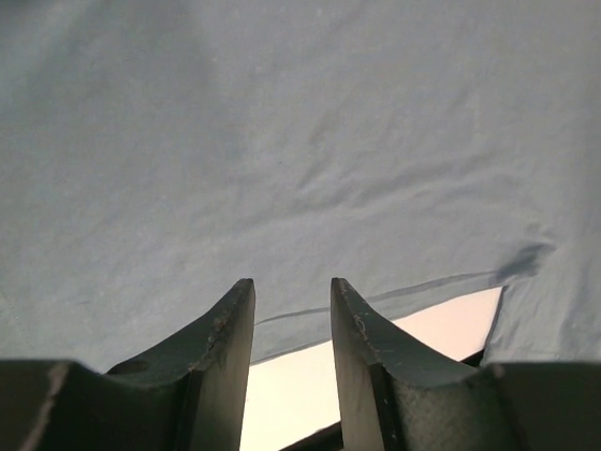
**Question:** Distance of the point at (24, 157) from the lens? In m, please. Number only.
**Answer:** 0.202

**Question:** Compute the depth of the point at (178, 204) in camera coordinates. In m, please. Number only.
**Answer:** 0.239

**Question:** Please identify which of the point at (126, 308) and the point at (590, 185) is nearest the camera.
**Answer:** point at (126, 308)

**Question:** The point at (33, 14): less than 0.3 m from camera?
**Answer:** Yes.

